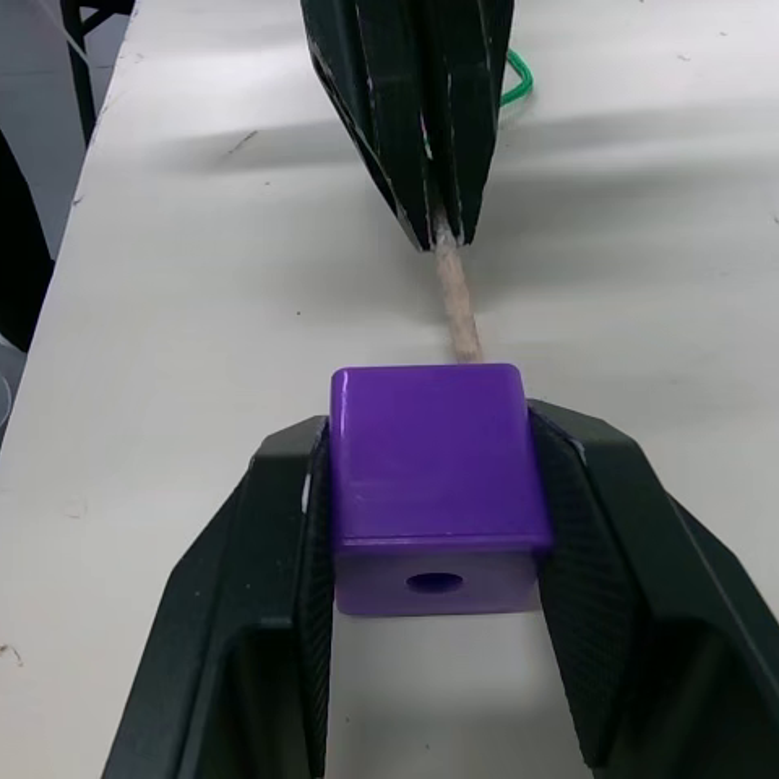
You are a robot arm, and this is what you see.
Question: Would you mind estimating how wide the purple block is (metres)? Just the number.
Answer: 0.027

